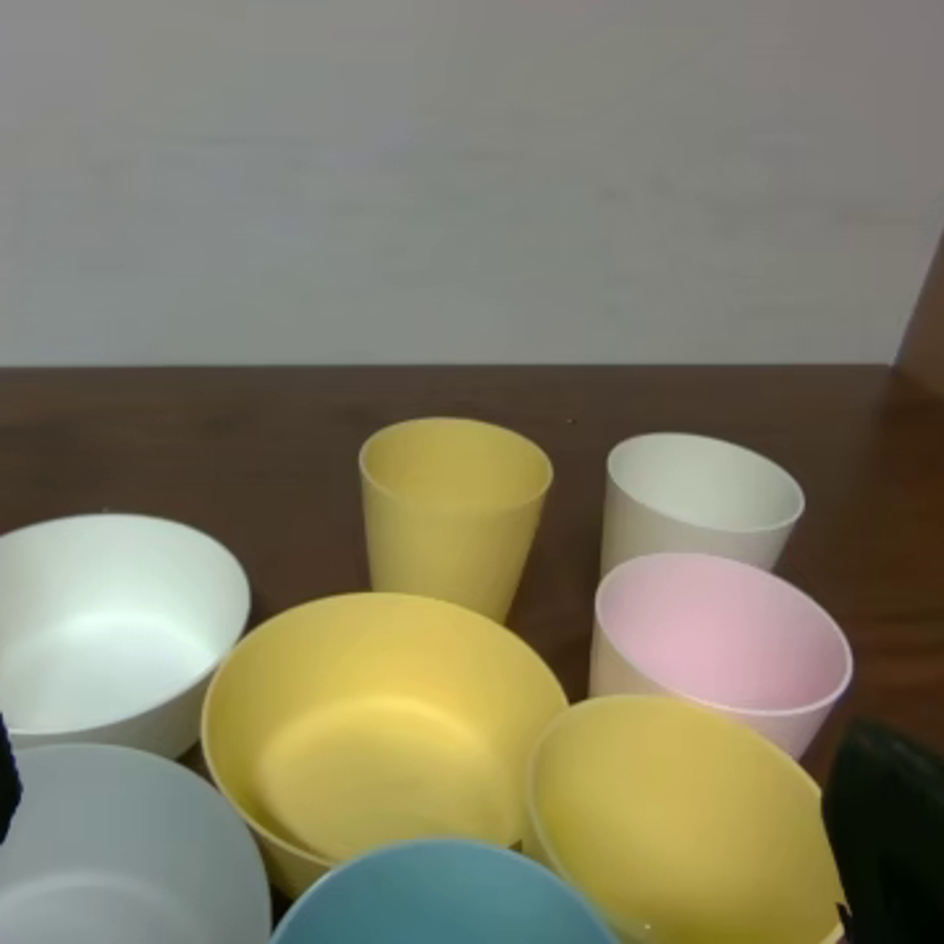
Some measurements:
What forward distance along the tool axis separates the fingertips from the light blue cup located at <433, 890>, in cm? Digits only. 6.5
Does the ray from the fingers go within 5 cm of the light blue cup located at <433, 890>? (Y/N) N
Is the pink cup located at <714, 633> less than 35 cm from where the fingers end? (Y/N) Y
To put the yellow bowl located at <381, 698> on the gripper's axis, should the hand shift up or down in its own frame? down
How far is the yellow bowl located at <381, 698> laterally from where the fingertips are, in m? left: 0.011
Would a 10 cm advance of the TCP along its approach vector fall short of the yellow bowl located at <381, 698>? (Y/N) Y
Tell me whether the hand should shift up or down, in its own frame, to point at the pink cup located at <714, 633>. down
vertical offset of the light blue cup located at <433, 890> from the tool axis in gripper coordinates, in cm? down: 9.7
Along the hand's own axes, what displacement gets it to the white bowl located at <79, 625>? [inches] left: 5.4, down: 5.4 and forward: 8.8
